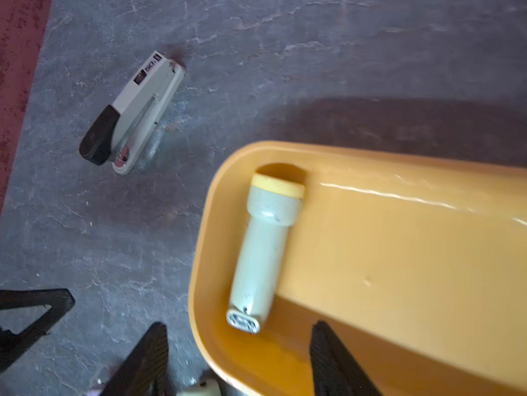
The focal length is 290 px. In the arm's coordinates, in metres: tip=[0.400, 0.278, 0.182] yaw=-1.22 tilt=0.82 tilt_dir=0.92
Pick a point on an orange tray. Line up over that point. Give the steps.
Orange tray: at (472, 272)
Going straight down, the gripper lands at: (334, 282)
Error right in the image ~ 0.091 m
Error up in the image ~ 0.012 m
Image right, in the arm's axes = (cos(yaw), sin(yaw)) = (cos(-1.22), sin(-1.22)) = (0.344, -0.939)
Image up, in the arm's axes = (-sin(yaw), cos(yaw)) = (0.939, 0.344)
Move = error right * image right + error up * image up = 0.091 * (0.344, -0.939) + 0.012 * (0.939, 0.344) = (0.043, -0.081) m
New position = tip + move = (0.400, 0.278) + (0.043, -0.081) = (0.443, 0.197) m
Length of the move = sqrt(0.043**2 + (-0.081)**2) = 0.092 m
Lined up before the move (within 0.02 m)? 0.092 >= 0.02, so no
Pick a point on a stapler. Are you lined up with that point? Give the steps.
Stapler: at (119, 133)
Going straight down, the gripper lands at: (334, 282)
Error right in the image ~ -0.227 m
Error up in the image ~ 0.145 m
Image right, in the arm's axes = (cos(yaw), sin(yaw)) = (cos(-1.22), sin(-1.22)) = (0.344, -0.939)
Image up, in the arm's axes = (-sin(yaw), cos(yaw)) = (0.939, 0.344)
Move = error right * image right + error up * image up = -0.227 * (0.344, -0.939) + 0.145 * (0.939, 0.344) = (0.058, 0.263) m
New position = tip + move = (0.400, 0.278) + (0.058, 0.263) = (0.458, 0.541) m
Length of the move = sqrt(0.058**2 + 0.263**2) = 0.269 m
Lined up (within 0.02 m)? 0.269 >= 0.02, so no
